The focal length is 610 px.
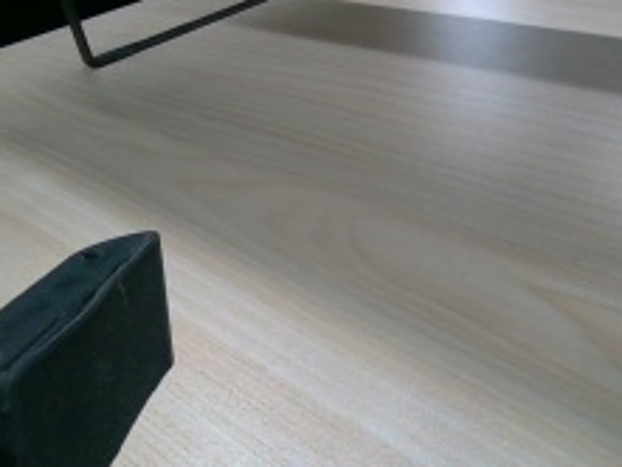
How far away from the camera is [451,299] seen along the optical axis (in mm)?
195

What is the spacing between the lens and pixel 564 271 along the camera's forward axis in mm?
198

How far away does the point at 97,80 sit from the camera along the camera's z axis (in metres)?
0.417

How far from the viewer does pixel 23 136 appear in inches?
13.94

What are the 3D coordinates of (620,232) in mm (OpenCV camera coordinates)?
(112, 0, 210)

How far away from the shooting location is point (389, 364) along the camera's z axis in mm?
176

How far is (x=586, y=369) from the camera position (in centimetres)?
16.3

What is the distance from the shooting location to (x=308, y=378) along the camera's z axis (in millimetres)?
177

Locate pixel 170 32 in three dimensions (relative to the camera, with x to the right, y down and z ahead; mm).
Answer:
(-106, -155, 478)

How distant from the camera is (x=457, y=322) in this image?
0.186 m

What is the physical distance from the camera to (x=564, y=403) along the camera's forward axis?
0.511 feet

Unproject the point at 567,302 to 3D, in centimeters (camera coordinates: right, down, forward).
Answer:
(8.1, 2.2, 18.6)

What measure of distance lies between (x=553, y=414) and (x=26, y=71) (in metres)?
0.427
